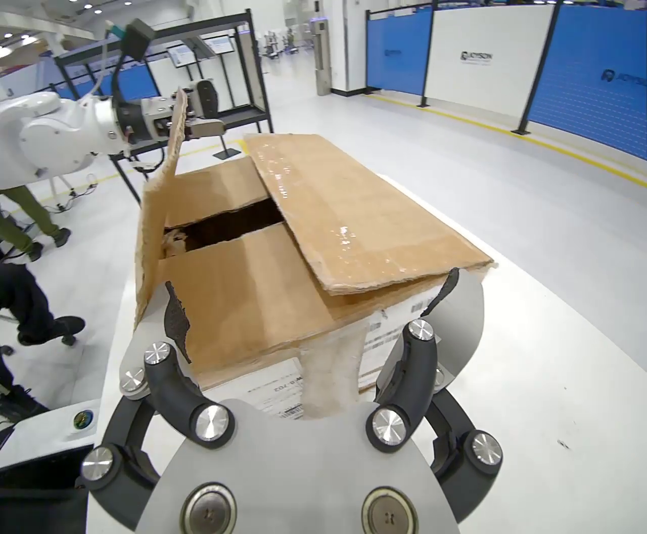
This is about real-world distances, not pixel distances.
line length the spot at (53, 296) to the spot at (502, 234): 2.654 m
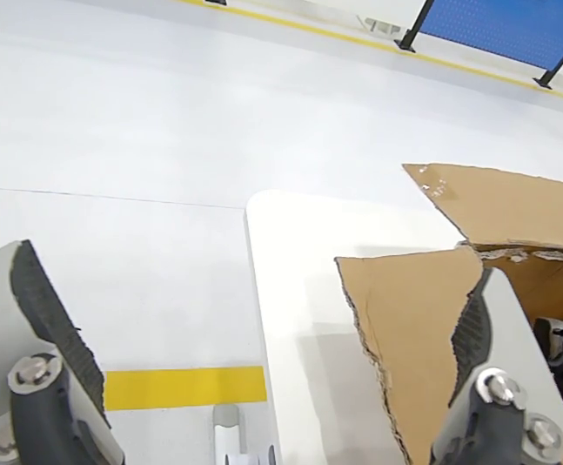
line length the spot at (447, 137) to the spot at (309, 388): 2.300 m
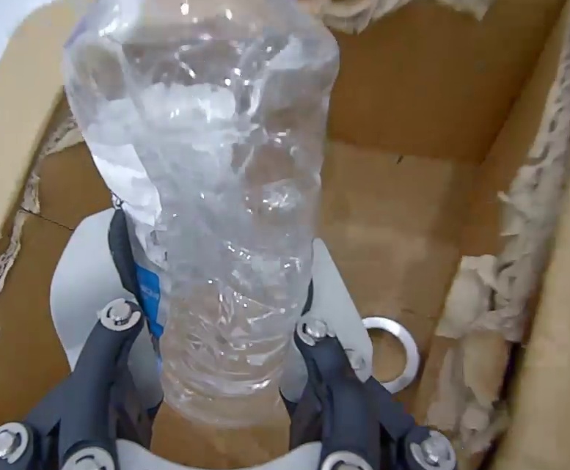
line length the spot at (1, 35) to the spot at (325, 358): 2.524 m
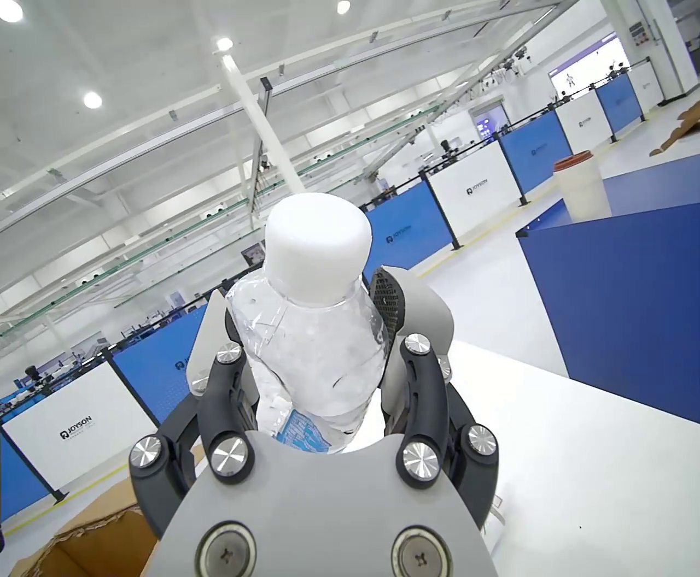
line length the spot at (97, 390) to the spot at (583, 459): 3.670 m
